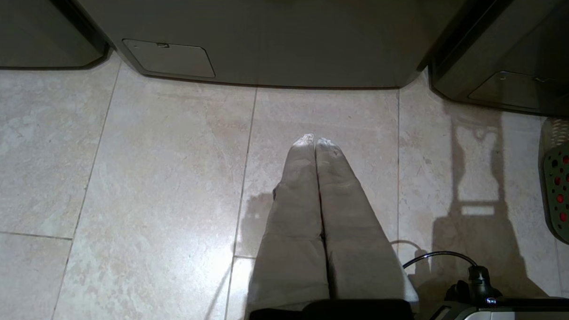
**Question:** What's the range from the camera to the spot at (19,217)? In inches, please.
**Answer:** 25.7 inches, roughly.

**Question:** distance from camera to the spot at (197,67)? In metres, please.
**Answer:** The depth is 0.652 metres.

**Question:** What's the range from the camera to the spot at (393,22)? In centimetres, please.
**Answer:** That's 50.5 centimetres.

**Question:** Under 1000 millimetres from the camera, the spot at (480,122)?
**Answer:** Yep.

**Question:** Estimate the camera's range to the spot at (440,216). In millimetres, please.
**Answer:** That's 649 millimetres.

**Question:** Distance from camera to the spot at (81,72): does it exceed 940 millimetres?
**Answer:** Nope.

